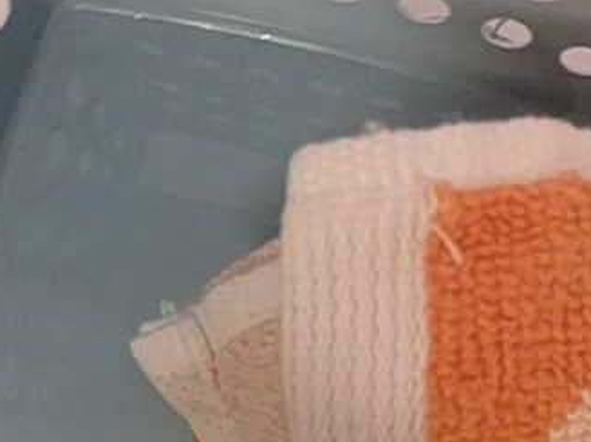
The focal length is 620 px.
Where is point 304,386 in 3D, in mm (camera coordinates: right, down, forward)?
(1, 15, 54)

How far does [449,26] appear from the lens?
4.05 inches

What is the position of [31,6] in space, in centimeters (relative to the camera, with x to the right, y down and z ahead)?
(-5.2, -4.4, 11.1)

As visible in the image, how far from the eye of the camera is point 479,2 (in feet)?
0.309

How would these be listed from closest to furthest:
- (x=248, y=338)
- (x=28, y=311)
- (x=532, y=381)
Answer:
(x=532, y=381) → (x=248, y=338) → (x=28, y=311)

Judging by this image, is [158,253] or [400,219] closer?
[400,219]

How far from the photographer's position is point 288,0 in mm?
109

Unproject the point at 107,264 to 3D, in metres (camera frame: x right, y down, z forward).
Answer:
(-0.036, 0.008, 0.113)

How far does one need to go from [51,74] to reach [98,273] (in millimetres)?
43

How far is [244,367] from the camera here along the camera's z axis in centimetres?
7.5

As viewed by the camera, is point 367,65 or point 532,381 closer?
point 532,381

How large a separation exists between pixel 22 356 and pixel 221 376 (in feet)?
0.179

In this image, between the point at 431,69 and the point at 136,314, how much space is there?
0.241 ft

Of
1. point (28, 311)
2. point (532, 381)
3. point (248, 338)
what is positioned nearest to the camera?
point (532, 381)

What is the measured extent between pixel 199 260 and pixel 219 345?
37 millimetres

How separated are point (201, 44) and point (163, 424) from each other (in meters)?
0.075

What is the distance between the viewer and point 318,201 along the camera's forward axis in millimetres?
56

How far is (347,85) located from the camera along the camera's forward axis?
118 mm

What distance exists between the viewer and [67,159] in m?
0.116

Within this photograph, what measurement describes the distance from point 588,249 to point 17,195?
10.4 centimetres

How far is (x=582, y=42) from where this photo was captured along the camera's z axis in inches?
3.72

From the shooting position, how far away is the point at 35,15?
11.3 cm

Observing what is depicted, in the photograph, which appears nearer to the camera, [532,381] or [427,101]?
[532,381]
